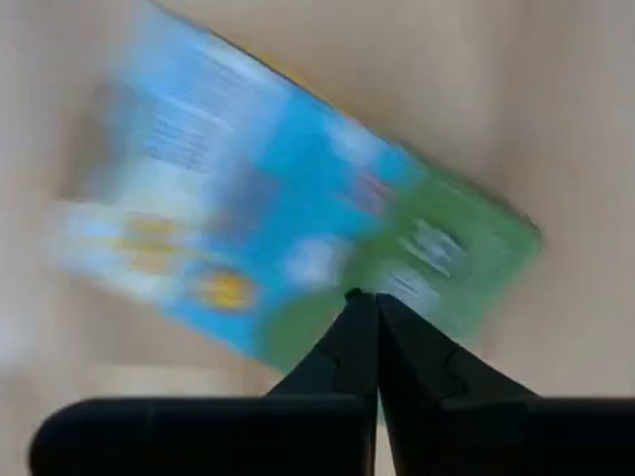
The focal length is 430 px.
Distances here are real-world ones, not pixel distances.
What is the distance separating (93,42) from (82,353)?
108 millimetres

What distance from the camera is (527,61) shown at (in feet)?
0.374

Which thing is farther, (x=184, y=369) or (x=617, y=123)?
(x=184, y=369)

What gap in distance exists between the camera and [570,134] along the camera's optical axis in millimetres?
119

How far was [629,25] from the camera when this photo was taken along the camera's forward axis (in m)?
0.108

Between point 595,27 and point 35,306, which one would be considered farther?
point 35,306

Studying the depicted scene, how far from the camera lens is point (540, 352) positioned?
0.145 m

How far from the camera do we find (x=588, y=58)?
0.368 feet

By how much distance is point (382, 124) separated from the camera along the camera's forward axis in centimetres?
12.3

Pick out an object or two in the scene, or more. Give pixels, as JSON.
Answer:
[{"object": "small green-white box", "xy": [295, 218]}]

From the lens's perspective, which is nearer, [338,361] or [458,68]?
[338,361]

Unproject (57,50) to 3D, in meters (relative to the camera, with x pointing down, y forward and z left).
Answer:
(-0.053, 0.124, 0.074)

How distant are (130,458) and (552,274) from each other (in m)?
0.135

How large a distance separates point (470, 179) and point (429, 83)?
0.030m

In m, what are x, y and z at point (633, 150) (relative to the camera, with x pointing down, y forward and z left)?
(-0.026, 0.119, -0.091)

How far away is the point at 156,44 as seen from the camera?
118mm

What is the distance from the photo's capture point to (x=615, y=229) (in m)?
0.128

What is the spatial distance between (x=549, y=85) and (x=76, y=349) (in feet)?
0.595
